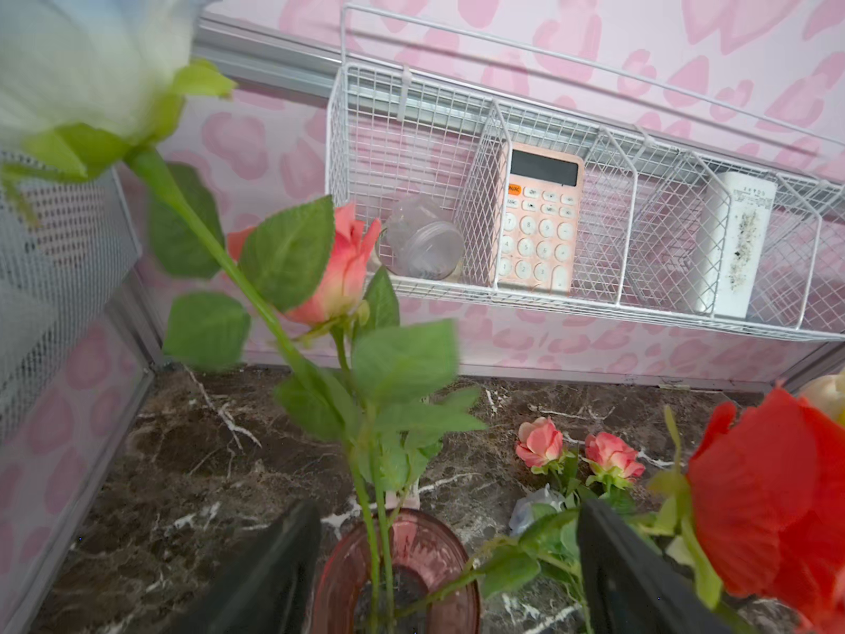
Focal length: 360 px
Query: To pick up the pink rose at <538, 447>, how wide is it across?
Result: 6.6 centimetres.
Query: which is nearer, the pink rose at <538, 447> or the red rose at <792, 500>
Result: The red rose.
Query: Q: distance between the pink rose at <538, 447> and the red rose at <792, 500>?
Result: 40.7 centimetres.
